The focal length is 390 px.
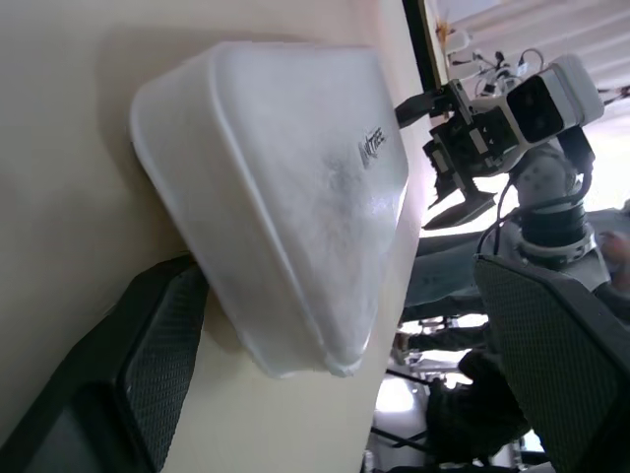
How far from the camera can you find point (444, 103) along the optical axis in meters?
0.289

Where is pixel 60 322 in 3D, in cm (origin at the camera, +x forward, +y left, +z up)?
(7.1, 4.7, -1.6)

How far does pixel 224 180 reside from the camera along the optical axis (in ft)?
0.238

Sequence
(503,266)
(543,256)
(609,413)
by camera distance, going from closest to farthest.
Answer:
1. (609,413)
2. (503,266)
3. (543,256)

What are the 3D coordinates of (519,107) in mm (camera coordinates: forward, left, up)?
(261, -139, 88)

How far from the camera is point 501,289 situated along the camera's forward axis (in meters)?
0.087

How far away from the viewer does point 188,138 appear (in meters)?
0.072

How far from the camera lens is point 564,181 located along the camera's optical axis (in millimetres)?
320

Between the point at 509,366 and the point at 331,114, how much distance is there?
0.269 feet

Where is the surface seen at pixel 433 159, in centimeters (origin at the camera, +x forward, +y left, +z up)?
(30.9, -9.5, 6.3)

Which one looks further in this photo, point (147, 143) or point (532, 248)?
point (532, 248)

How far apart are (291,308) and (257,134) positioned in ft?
0.121

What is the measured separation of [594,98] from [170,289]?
28.4 centimetres

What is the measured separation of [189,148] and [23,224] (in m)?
0.032

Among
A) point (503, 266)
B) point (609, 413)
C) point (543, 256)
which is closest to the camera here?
point (609, 413)

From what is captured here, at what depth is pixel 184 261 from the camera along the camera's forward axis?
80 mm

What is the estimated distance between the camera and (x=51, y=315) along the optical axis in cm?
7.0

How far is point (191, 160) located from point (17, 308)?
0.040 m

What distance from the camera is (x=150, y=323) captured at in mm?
64

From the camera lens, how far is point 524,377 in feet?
0.252

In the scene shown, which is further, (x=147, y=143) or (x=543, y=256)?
(x=543, y=256)

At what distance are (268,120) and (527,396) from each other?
0.246ft

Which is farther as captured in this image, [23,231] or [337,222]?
[337,222]
